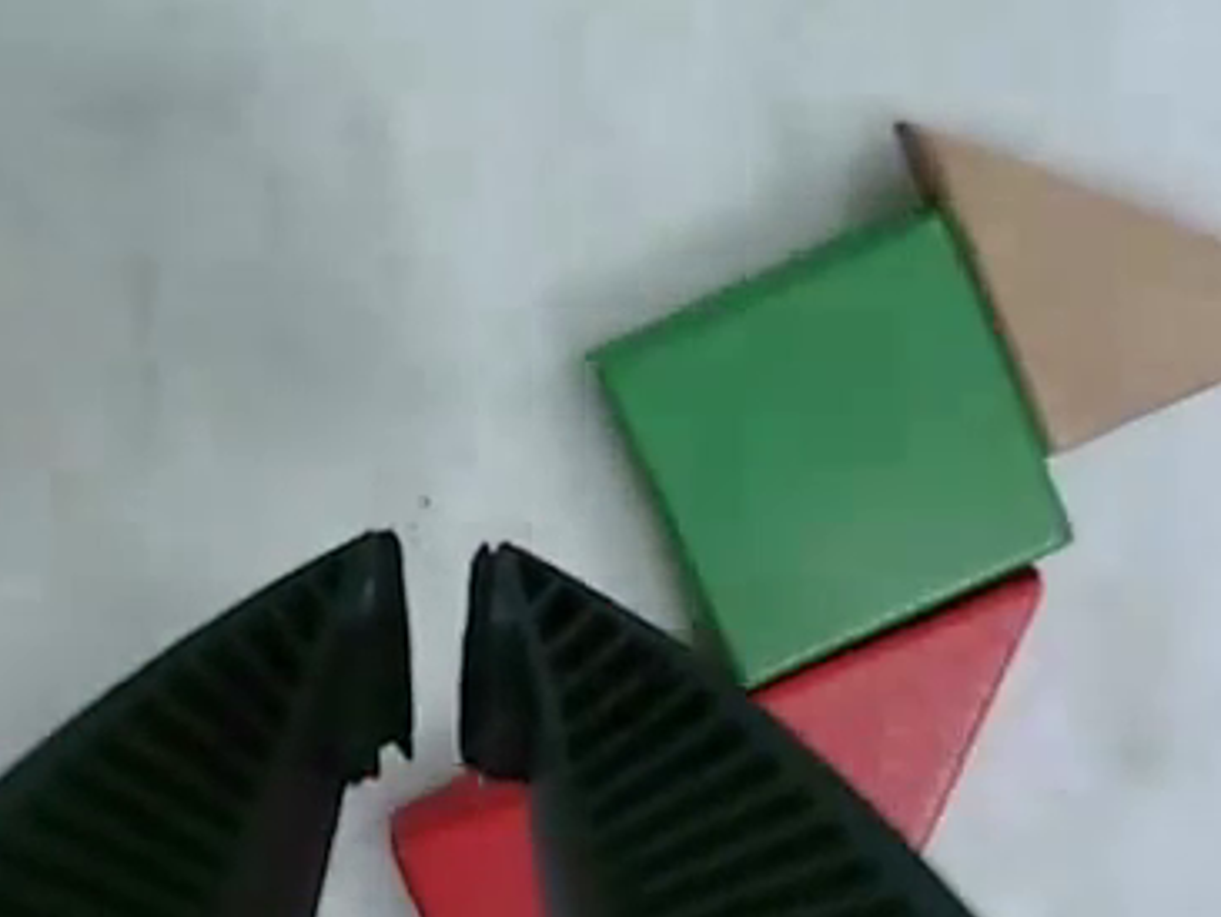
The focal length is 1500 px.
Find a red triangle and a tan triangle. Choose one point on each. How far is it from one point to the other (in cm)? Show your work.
Red triangle: pixel (908, 711), depth: about 14.3 cm
Tan triangle: pixel (1118, 292), depth: about 14.4 cm
Offset in the image plane: about 4.4 cm
Depth offset = 14.4 - 14.3 = 0.1 cm
Distance = sqrt(offset in the image plane^2 + depth offset^2) = sqrt(4.4^2 + 0.1^2) = 4.4 cm
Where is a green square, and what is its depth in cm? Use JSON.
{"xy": [831, 433], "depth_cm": 14.3}
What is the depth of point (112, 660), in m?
0.150
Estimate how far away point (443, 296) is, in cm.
14.7
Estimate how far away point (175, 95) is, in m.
0.144
